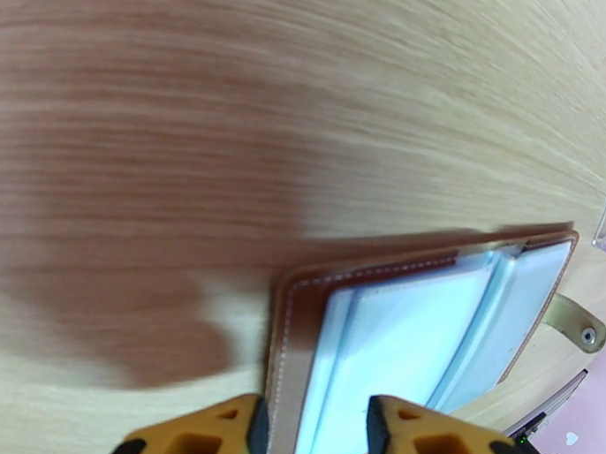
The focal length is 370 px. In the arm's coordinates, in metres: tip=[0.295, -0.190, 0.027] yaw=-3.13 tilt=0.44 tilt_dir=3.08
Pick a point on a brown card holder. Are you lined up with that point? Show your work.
Brown card holder: pixel (301, 292)
Spot straight below the gripper: (299, 375)
Offset right in the picture ≈ 0.001 m
Offset up in the picture ≈ 0.029 m
Picture right, in the arm's axes = (cos(yaw), sin(yaw)) = (cos(-3.13), sin(-3.13)) = (-1.000, -0.012)
Picture up, in the arm's axes = (-sin(yaw), cos(yaw)) = (0.012, -1.000)
Move = offset right × picture right + offset up × picture up = 0.001 × (-1.000, -0.012) + 0.029 × (0.012, -1.000) = (-0.001, -0.029) m
New position = tip + move = (0.295, -0.190) + (-0.001, -0.029) = (0.294, -0.219) m
Distance to move = √((-0.001)² + (-0.029)²) = 0.029 m
Lined up (within 0.02 m)? 0.029 ≥ 0.02, so no
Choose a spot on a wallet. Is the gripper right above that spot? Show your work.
Wallet: pixel (426, 326)
Spot straight below the gripper: (299, 375)
Offset right in the picture ≈ 0.042 m
Offset up in the picture ≈ 0.004 m
Picture right, in the arm's axes = (cos(yaw), sin(yaw)) = (cos(-3.13), sin(-3.13)) = (-1.000, -0.012)
Picture up, in the arm's axes = (-sin(yaw), cos(yaw)) = (0.012, -1.000)
Move = offset right × picture right + offset up × picture up = 0.042 × (-1.000, -0.012) + 0.004 × (0.012, -1.000) = (-0.042, -0.005) m
New position = tip + move = (0.295, -0.190) + (-0.042, -0.005) = (0.253, -0.195) m
Distance to move = √((-0.042)² + (-0.005)²) = 0.042 m
Lined up (within 0.02 m)? 0.042 ≥ 0.02, so no
